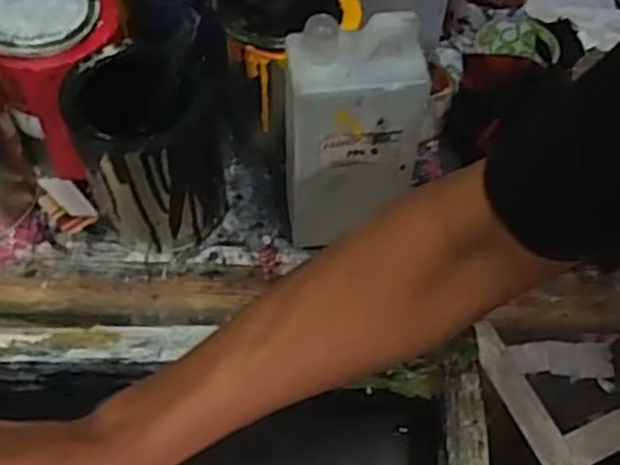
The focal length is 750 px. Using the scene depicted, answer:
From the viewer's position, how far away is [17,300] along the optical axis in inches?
24.10

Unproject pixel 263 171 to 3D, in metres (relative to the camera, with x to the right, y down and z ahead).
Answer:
(-0.041, -0.056, 0.672)

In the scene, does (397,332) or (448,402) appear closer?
(397,332)

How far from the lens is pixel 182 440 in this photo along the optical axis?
42.5 cm

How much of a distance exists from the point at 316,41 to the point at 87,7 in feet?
0.687

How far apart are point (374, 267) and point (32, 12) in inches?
13.44

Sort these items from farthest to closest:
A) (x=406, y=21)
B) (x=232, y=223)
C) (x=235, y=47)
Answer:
1. (x=232, y=223)
2. (x=235, y=47)
3. (x=406, y=21)

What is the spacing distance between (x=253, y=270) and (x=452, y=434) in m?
0.214

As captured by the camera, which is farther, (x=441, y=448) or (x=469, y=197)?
(x=441, y=448)

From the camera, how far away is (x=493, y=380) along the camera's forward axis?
584 millimetres

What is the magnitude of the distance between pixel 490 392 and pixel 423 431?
0.090 m

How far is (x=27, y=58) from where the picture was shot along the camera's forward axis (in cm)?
55.7

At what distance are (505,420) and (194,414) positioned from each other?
26.2 centimetres

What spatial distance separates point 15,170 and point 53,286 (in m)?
0.105

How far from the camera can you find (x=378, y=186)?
0.580 m

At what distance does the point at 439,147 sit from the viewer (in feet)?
2.282

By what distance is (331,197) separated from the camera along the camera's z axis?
584 mm

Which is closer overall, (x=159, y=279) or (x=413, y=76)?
(x=413, y=76)

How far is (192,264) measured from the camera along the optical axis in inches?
24.78

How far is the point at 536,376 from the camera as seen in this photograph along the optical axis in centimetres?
58.6

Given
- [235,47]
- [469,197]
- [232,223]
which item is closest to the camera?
[469,197]

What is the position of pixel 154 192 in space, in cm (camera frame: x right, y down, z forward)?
(-11.6, -3.1, 56.6)

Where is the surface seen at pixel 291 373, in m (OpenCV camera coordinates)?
(-0.010, 0.079, 0.425)
